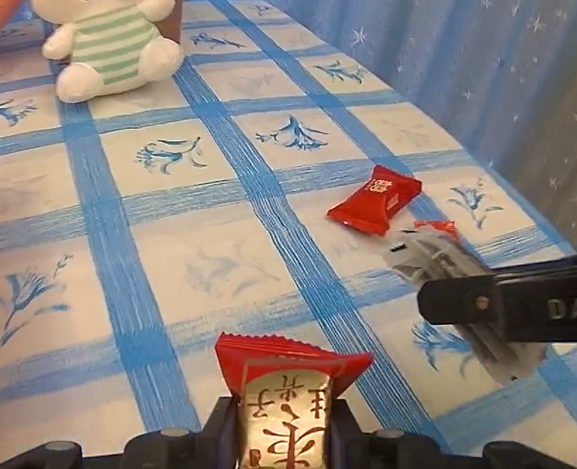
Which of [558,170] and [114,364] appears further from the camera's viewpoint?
[558,170]

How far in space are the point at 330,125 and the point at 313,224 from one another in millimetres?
142

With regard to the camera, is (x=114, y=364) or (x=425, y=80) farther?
(x=425, y=80)

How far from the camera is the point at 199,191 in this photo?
37.8 cm

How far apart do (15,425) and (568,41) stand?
3.582ft

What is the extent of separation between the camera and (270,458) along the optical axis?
0.127 metres

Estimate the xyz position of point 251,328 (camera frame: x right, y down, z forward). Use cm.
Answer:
(-2.2, 5.3, 30.0)

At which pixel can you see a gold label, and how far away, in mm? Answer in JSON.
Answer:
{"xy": [292, 383], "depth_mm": 141}

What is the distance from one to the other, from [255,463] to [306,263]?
0.735 feet

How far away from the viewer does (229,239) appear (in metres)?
0.350

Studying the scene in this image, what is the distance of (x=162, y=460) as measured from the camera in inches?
3.38

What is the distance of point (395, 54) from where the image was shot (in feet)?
2.711

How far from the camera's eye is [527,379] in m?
0.304

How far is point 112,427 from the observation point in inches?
9.42

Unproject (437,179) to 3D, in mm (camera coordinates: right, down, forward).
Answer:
(130, -50, 448)

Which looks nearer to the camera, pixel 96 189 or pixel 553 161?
pixel 96 189

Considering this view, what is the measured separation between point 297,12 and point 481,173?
0.443 m

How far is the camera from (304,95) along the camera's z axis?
512 millimetres
